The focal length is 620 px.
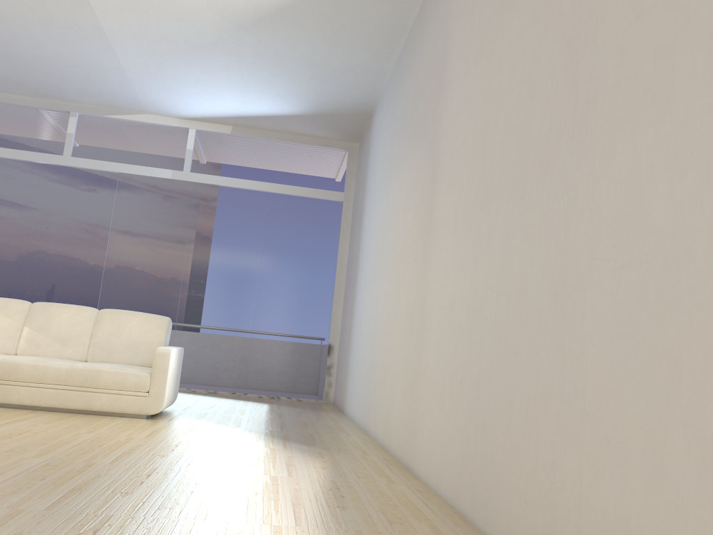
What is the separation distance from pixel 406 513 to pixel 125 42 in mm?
5612

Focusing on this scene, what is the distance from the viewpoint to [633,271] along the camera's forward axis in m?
1.62

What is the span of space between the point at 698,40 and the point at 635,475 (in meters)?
1.05

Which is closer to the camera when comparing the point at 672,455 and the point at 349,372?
the point at 672,455

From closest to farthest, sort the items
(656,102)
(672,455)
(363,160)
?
(672,455)
(656,102)
(363,160)

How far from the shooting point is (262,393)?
8.05 meters

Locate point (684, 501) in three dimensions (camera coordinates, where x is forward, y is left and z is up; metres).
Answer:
(1.32, -0.70, -0.50)

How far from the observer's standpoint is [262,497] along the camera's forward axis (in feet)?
8.76

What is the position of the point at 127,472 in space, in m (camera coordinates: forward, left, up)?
(2.90, 1.07, -0.96)

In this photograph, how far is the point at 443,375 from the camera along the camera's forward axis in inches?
127

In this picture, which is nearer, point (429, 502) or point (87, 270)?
point (429, 502)

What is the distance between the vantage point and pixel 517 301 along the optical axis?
7.73 feet

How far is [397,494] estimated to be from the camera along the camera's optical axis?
300cm

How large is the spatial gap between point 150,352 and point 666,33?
4.84 m

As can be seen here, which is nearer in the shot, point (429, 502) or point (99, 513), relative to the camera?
point (99, 513)

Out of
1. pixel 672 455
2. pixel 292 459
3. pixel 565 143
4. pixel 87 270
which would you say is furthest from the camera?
pixel 87 270

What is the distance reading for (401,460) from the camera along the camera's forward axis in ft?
12.9

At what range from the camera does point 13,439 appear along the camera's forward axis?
3.46 metres

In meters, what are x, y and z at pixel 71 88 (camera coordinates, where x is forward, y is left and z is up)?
(7.67, 3.54, 2.22)

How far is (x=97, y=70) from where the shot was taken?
277 inches

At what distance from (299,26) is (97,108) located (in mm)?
3859

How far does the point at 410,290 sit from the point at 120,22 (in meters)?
4.01

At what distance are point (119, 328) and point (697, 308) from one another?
502 centimetres
